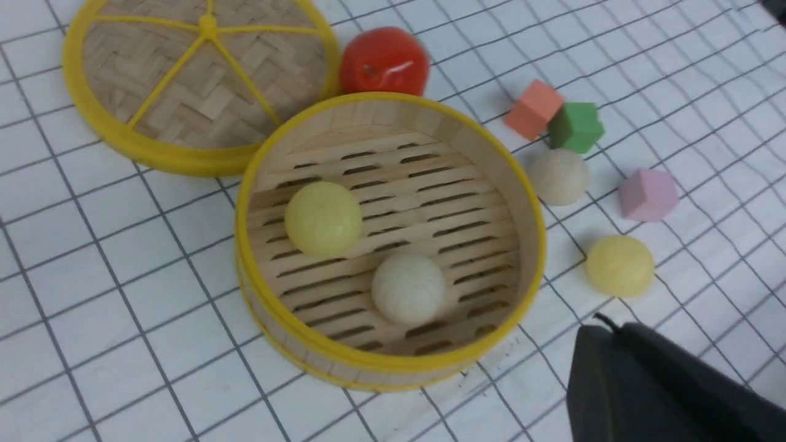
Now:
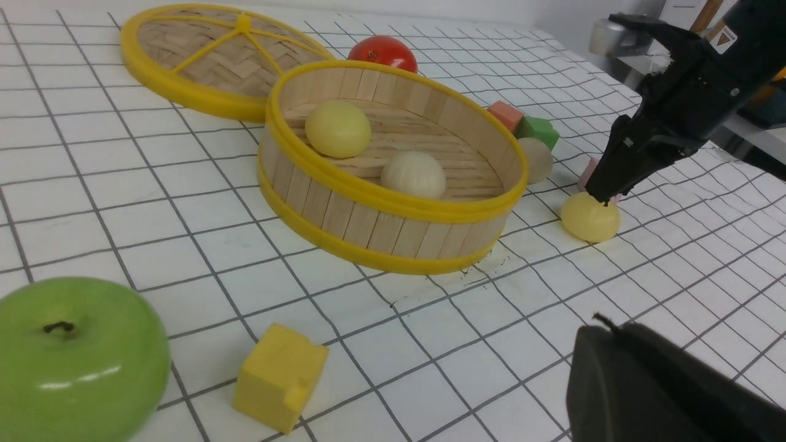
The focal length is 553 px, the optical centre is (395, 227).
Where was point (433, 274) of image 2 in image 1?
[429, 385]
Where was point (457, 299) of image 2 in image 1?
[453, 419]
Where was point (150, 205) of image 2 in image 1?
[123, 349]
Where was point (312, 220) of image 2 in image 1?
[295, 353]
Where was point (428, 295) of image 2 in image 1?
[420, 422]
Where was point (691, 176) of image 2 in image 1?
[769, 137]
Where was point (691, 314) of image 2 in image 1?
hidden
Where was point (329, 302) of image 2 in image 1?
out of view
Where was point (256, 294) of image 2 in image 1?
out of view
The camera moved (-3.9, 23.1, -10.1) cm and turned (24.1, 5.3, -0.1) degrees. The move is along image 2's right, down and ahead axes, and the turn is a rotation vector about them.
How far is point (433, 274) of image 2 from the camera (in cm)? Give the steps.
Same point in image 1: (429, 385)
Lens distortion: small
With the camera's turn undone = (429, 385) rotated by (-24.1, -5.3, 0.1) degrees = (378, 691)
Parallax in y = 691 - 274 = 417 px
Pixels from centre = 691 - 227 = 464 px
Depth = (focal length · move down - pixels from centre · move ahead) / parallax = (553 · 23.1 - 464 · (-10.1)) / 417 = (12774.3 - (-4686.4)) / 417 = 17460.7 / 417 = 41.9 cm
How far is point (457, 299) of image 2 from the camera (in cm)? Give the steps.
Same point in image 1: (453, 419)
Lens distortion: small
With the camera's turn undone = (453, 419) rotated by (-24.1, -5.3, 0.1) degrees = (410, 745)
Parallax in y = 745 - 299 = 446 px
Pixels from centre = 745 - 227 = 518 px
Depth = (focal length · move down - pixels from centre · move ahead) / parallax = (553 · 23.1 - 518 · (-10.1)) / 446 = (12774.3 - (-5231.8)) / 446 = 18006.1 / 446 = 40.4 cm
